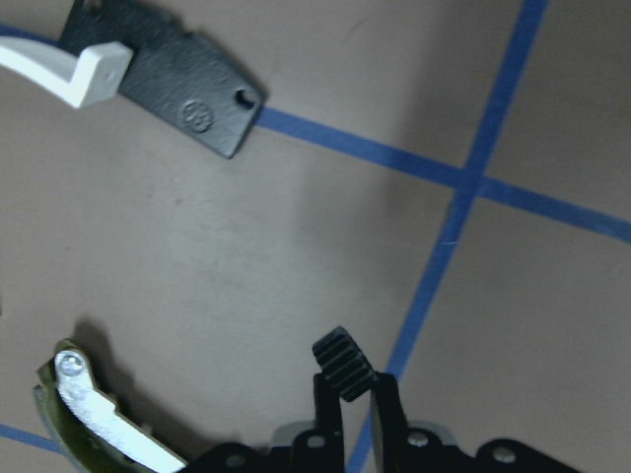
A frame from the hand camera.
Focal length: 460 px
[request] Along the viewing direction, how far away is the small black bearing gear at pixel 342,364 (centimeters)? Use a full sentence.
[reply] The small black bearing gear at pixel 342,364 lies at roughly 15.3cm from the camera.
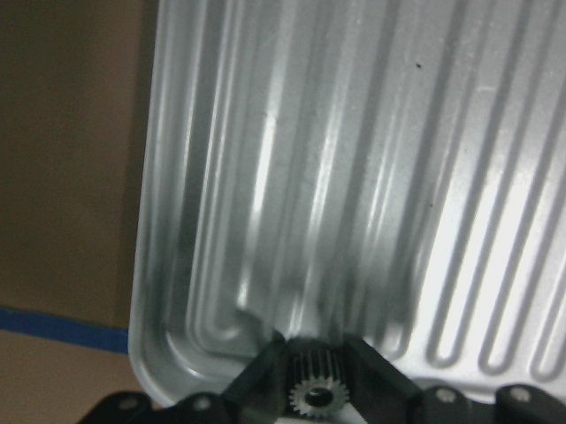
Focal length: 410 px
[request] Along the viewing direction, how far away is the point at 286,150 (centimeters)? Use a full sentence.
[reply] The point at 286,150 lies at roughly 13.1cm from the camera.
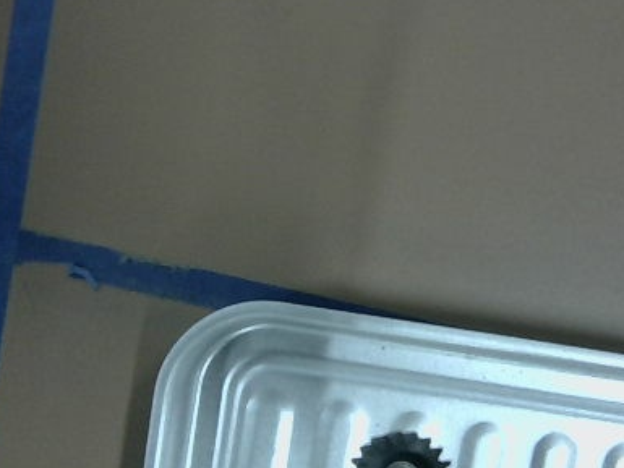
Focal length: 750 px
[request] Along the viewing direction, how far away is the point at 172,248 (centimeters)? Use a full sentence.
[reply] The point at 172,248 lies at roughly 20.4cm from the camera.
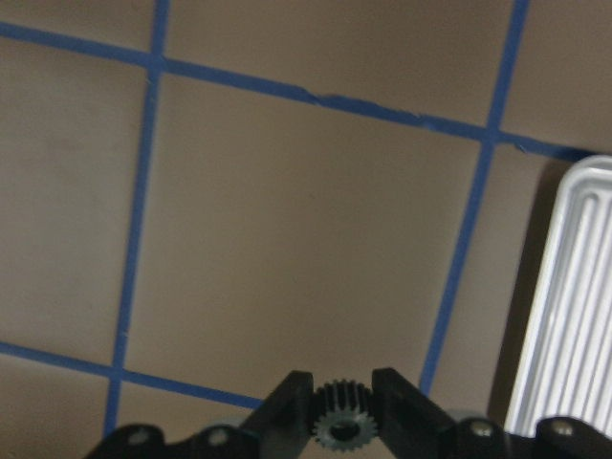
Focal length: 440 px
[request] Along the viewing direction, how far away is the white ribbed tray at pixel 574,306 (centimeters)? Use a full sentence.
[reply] The white ribbed tray at pixel 574,306 lies at roughly 33.2cm from the camera.
